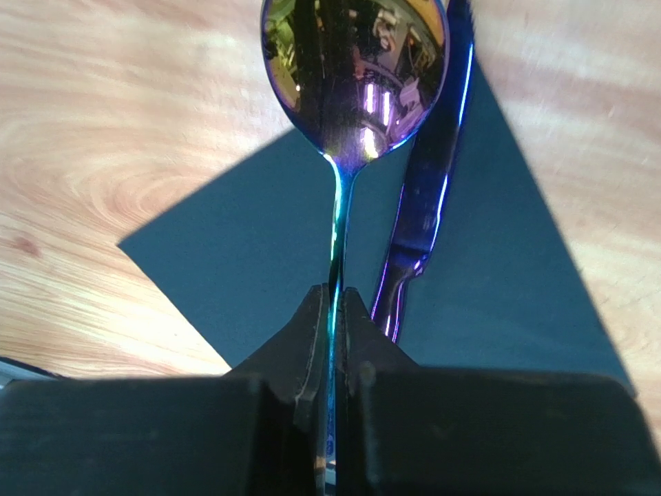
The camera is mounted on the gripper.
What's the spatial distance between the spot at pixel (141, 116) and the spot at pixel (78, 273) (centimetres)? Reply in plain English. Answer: The spot at pixel (141, 116) and the spot at pixel (78, 273) are 11.7 centimetres apart.
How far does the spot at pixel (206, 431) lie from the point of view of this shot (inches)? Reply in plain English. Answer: The spot at pixel (206, 431) appears at a camera distance of 1.3 inches.
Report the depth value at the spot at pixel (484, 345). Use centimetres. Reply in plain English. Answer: The spot at pixel (484, 345) has a depth from the camera of 22.5 centimetres.
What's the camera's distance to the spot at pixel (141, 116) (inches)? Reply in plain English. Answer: The spot at pixel (141, 116) appears at a camera distance of 7.9 inches.
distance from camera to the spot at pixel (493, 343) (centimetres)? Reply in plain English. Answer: From where the picture was taken, the spot at pixel (493, 343) is about 22.3 centimetres away.
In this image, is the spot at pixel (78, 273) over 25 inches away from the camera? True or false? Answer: false
